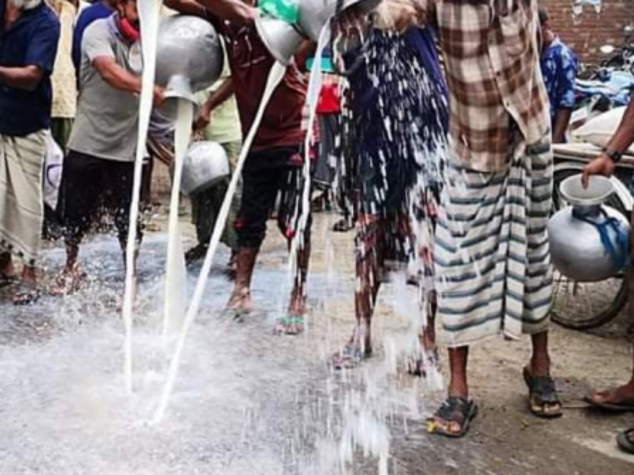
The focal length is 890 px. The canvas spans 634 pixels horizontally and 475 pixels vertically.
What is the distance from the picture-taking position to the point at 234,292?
4.40m

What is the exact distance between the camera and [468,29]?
2.97 meters

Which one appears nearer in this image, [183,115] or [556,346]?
[183,115]

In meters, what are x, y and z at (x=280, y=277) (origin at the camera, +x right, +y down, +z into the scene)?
(-0.22, 0.23, 5.15)

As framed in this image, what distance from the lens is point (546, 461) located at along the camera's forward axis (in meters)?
3.00

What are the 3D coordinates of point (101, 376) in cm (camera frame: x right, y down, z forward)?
(-86, 55, 351)

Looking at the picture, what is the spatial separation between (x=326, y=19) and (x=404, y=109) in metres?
0.79

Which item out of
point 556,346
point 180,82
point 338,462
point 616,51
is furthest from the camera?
point 616,51

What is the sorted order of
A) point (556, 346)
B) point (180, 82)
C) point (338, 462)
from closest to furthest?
point (338, 462)
point (180, 82)
point (556, 346)

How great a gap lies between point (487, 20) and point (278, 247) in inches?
123

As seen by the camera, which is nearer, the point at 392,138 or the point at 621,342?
the point at 392,138

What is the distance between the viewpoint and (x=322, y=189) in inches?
255

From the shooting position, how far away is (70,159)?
14.6 feet

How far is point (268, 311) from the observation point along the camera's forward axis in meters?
4.44

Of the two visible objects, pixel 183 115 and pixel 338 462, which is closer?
pixel 338 462

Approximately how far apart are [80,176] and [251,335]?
1.24 metres

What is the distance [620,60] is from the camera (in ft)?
29.1

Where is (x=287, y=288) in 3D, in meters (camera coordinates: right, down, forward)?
(-0.17, 0.28, 4.90)

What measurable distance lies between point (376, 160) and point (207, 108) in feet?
4.42

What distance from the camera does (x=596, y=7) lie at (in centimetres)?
1180

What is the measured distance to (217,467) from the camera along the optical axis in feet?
9.15

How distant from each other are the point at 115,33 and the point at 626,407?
8.99ft

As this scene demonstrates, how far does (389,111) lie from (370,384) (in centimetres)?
109
